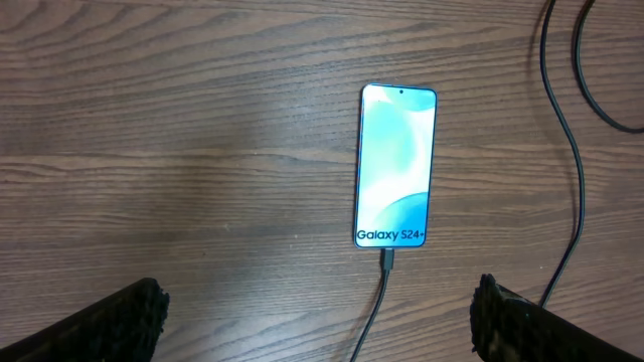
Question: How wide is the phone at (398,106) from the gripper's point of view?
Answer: 74 mm.

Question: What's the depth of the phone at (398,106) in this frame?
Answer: 311 mm.

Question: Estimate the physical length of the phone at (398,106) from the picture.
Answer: 158 mm.

